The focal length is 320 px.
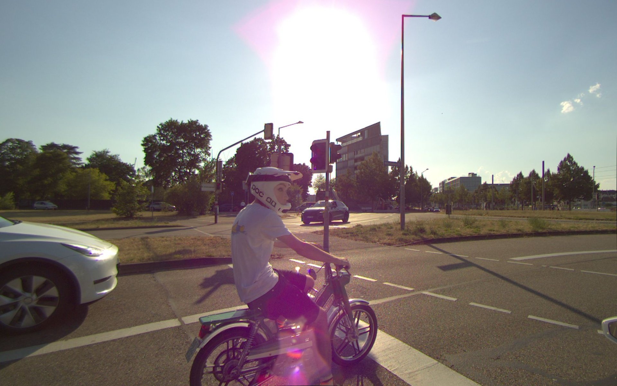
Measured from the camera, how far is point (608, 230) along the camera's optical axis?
14.7 meters

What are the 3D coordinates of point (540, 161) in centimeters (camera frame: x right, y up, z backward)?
(3991, 564, -5514)

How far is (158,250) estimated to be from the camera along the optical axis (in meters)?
7.63

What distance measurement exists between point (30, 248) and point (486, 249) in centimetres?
996

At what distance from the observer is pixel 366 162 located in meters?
73.3

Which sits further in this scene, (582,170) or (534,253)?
(582,170)

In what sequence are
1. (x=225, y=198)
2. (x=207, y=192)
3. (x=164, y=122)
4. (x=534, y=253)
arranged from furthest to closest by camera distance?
(x=164, y=122) > (x=225, y=198) > (x=207, y=192) > (x=534, y=253)

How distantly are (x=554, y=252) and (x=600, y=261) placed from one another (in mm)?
1013

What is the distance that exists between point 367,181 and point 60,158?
66.6 metres

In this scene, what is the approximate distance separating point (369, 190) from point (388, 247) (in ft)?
200

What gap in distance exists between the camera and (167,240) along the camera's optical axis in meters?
9.45

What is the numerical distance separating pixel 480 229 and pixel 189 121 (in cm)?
6943

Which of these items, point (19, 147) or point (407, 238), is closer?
point (407, 238)

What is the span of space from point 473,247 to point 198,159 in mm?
70759

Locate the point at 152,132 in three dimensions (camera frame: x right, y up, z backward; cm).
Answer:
(-3427, 1306, -6846)

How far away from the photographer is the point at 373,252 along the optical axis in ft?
28.7

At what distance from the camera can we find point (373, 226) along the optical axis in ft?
45.7

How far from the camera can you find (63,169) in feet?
223

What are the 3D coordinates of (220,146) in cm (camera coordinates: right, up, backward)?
(-672, 347, -2364)

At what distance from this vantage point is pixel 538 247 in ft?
31.5

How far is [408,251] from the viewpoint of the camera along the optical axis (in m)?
8.57

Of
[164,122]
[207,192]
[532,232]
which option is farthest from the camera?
[164,122]

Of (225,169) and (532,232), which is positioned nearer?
(532,232)
